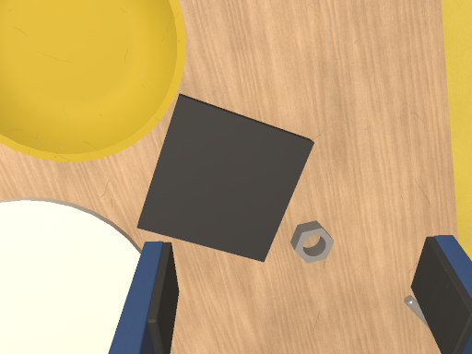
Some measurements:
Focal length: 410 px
Operator: How far past the fingertips, in the pointing direction, is the tile in centimetres?
Robot: 5.6 centimetres
Operator: How far would my fingertips travel in a straight line to get to pixel column 443, row 67 in centimetres?
Robot: 11.5 centimetres
Operator: The bowl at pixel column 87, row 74 sits on which side of the fingers, left or right?
Robot: Left
Operator: Is the tile leftward or rightward of the gripper?
Robot: Left
Operator: Along the tool's pointing axis, how far past the tip is the coaster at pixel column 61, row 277 in centimetres?
Robot: 3.9 centimetres
Operator: Do you know how far the fingertips are from pixel column 284, row 254 in centimetres?
Robot: 7.4 centimetres
